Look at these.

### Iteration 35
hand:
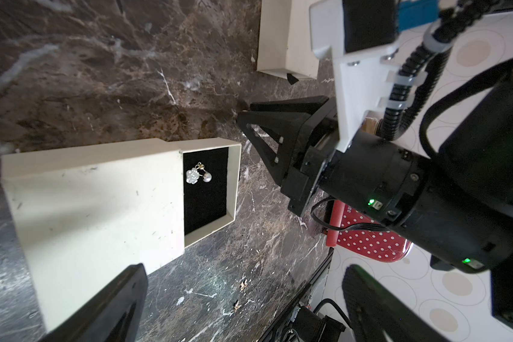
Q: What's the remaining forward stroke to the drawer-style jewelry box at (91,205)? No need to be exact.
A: 2 cm more.

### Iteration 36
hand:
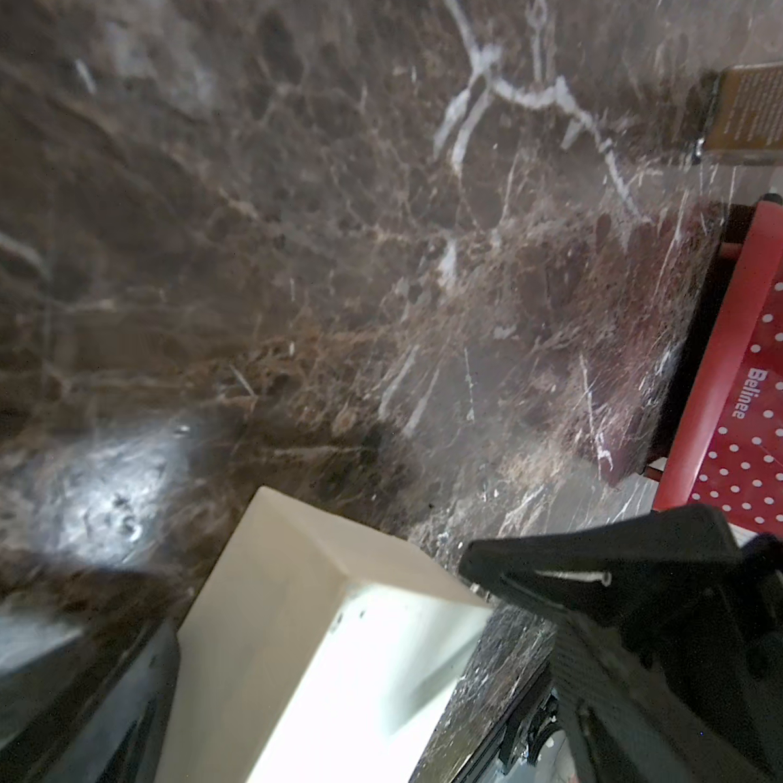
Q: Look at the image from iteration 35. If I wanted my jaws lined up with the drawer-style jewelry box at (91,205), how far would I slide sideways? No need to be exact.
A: For the drawer-style jewelry box at (91,205): 8 cm to the left.
